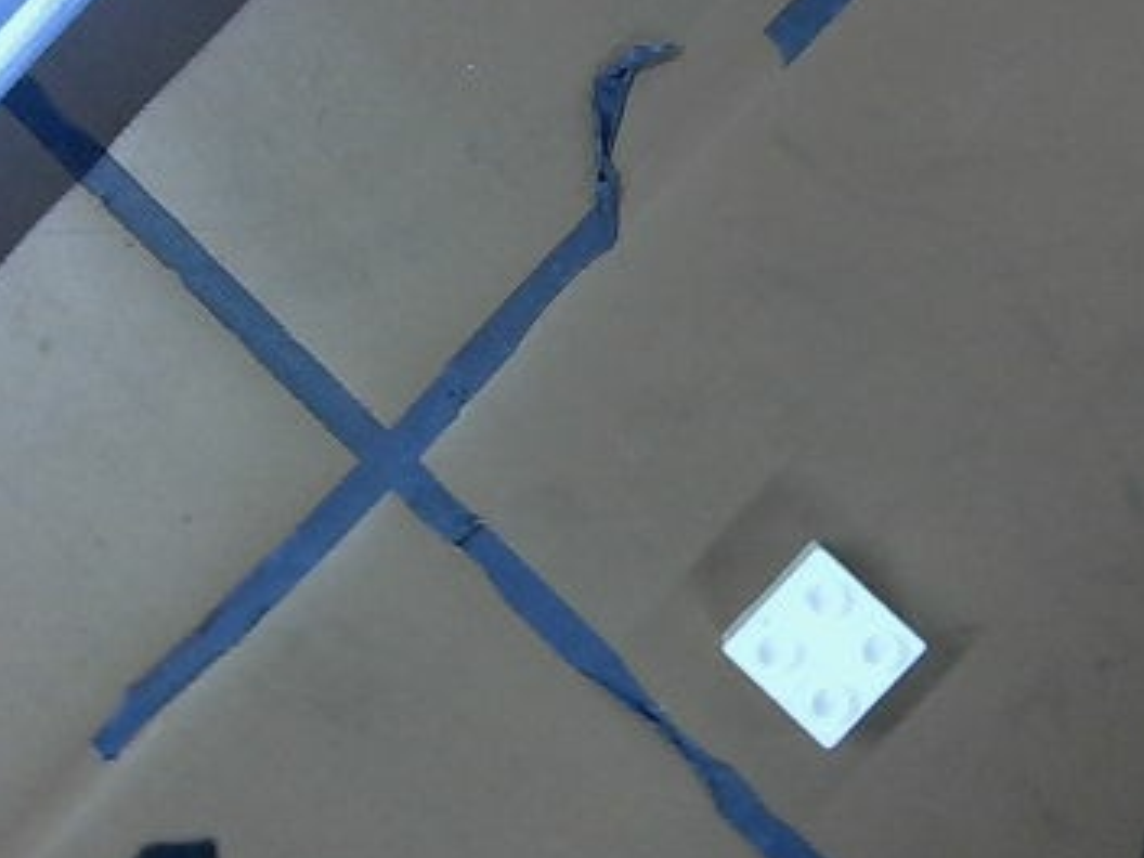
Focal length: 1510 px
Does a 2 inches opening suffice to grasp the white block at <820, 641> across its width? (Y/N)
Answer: Y
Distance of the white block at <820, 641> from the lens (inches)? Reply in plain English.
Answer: The z-distance from the camera to the white block at <820, 641> is 13.2 inches.
